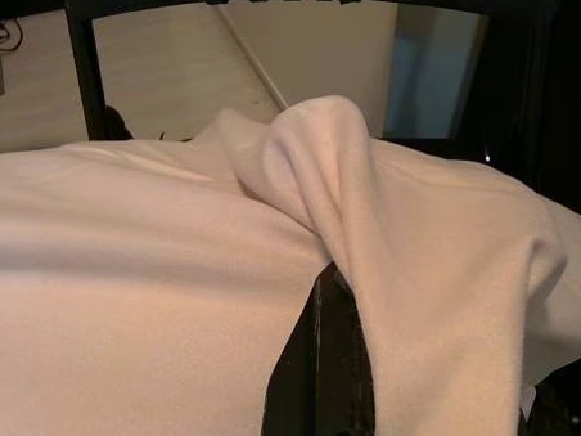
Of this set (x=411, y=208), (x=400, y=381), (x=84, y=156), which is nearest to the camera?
(x=400, y=381)

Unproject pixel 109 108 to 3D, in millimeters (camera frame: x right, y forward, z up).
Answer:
(-207, 606, 126)

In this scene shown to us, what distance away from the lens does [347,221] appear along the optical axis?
0.305ft

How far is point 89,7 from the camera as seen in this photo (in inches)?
18.10

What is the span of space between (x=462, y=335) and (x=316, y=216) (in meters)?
0.042

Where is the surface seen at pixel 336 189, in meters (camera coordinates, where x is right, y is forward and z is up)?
(0.009, 0.106, 0.006)

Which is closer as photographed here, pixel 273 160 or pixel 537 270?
pixel 537 270

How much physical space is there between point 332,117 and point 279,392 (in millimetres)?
68

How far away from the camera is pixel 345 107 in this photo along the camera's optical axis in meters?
0.122

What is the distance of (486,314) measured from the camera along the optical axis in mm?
72

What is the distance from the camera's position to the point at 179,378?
103 millimetres

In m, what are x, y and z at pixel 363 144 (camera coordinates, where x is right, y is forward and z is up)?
(0.016, 0.112, 0.016)

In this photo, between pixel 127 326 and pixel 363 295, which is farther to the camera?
pixel 127 326

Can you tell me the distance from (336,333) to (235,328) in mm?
40

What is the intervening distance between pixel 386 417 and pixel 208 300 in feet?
0.194

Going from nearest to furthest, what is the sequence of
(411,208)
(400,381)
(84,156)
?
(400,381) → (411,208) → (84,156)

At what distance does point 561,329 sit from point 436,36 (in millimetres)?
763

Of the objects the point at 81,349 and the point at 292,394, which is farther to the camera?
the point at 81,349

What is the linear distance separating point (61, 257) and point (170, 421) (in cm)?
4.7

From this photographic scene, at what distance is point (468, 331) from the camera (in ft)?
0.230

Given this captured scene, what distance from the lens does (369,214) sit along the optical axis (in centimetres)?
9.4

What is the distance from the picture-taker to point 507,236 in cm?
9.2

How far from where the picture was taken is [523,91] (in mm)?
521
